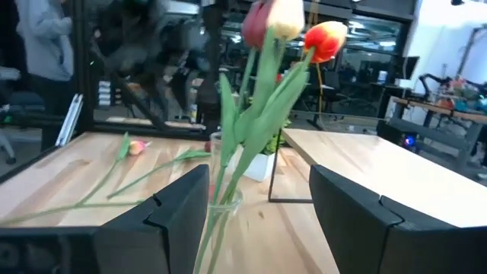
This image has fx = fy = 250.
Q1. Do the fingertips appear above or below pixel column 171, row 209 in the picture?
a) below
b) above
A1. b

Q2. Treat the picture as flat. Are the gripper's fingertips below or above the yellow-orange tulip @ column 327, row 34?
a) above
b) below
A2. b

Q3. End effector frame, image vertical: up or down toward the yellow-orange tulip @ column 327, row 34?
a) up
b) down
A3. a

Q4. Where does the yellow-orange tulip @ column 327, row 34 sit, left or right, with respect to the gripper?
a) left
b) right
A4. b

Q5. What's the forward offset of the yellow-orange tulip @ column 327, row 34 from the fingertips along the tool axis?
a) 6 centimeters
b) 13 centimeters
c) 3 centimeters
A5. b

